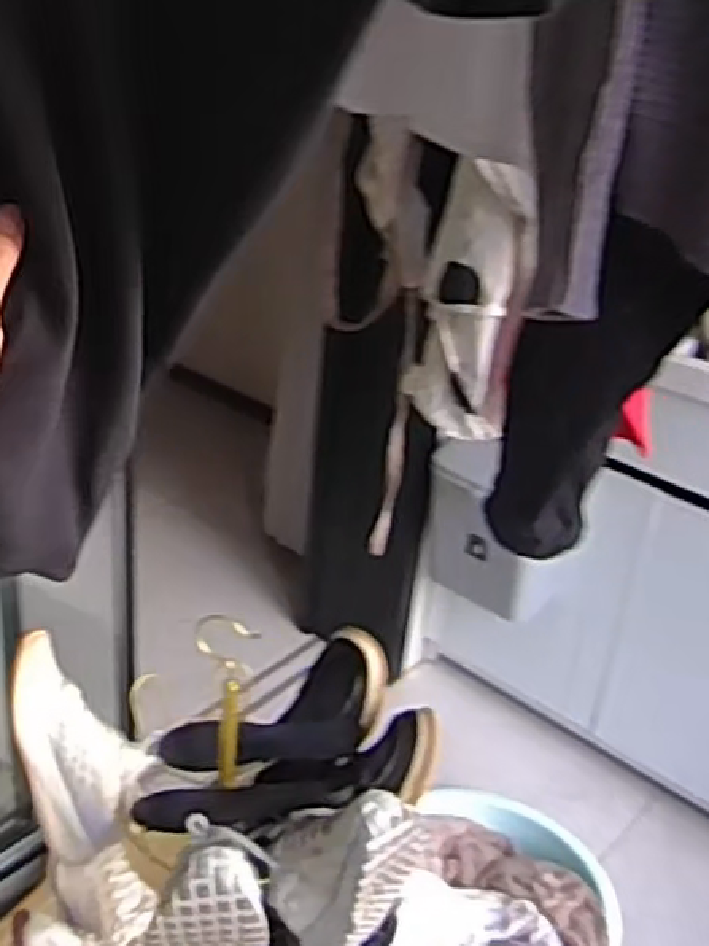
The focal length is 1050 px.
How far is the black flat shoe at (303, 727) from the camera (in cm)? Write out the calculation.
Edges: (170, 767), (380, 643)
Actual size across the view ≈ 26.8 cm
Size in the image = √((380 - 170)² + (767 - 643)²) = 244 px
Depth = focal length · actual size / size in the image = 1050 · 26.8 / 244 = 115.3 cm
